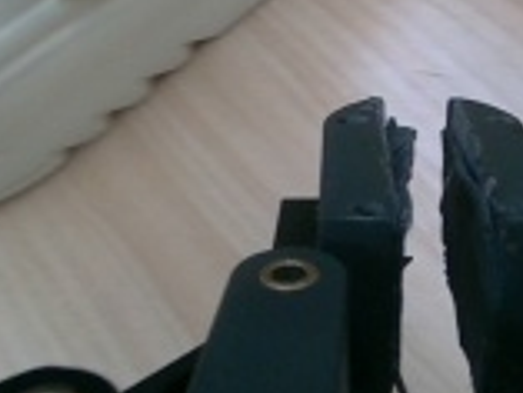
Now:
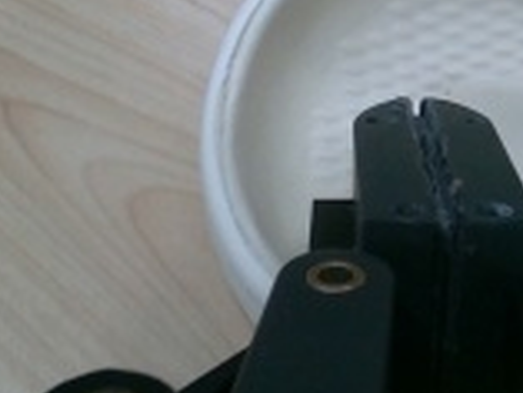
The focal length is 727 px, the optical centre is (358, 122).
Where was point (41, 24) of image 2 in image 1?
hidden
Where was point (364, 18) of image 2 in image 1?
out of view
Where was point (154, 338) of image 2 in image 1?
out of view
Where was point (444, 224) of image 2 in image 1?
on the gripper
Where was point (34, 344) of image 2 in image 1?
out of view
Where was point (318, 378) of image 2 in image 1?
on the gripper
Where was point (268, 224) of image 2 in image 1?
out of view
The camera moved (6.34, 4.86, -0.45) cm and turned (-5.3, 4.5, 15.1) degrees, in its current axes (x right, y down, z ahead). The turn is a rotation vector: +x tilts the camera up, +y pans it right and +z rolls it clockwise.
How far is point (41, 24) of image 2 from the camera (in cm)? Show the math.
In image 1: hidden, so can't triangulate
Depth ≈ 18.4 cm
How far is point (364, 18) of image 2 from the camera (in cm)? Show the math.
In image 1: out of view, so can't triangulate
Depth ≈ 15.5 cm
